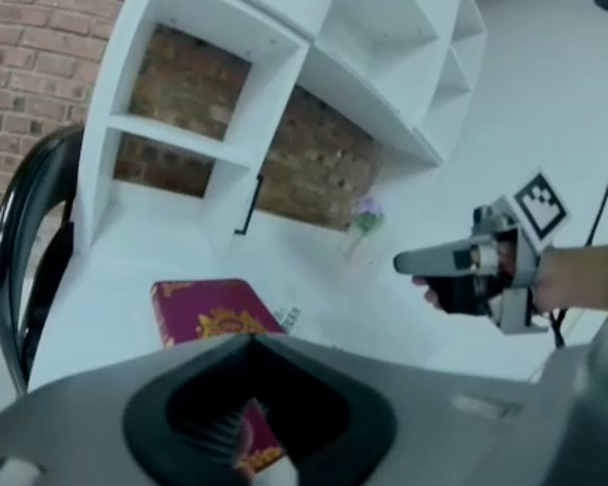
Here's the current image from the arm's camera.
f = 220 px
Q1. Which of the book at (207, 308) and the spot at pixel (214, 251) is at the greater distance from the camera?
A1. The spot at pixel (214, 251)

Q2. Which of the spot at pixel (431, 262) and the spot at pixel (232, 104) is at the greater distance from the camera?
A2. The spot at pixel (232, 104)

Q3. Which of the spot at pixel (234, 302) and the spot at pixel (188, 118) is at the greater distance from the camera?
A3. The spot at pixel (188, 118)

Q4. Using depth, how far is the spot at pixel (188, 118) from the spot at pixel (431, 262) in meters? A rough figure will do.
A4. Around 0.64 meters

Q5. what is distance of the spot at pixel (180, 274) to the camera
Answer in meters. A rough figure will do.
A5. Around 0.39 meters

